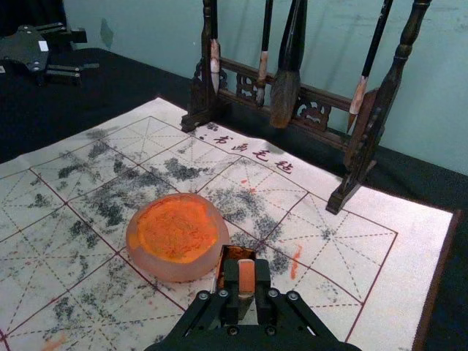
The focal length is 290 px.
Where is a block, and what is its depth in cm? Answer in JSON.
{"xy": [246, 276], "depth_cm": 14.9}
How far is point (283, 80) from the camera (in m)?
0.302
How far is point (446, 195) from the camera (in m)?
0.312
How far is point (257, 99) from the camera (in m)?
0.365
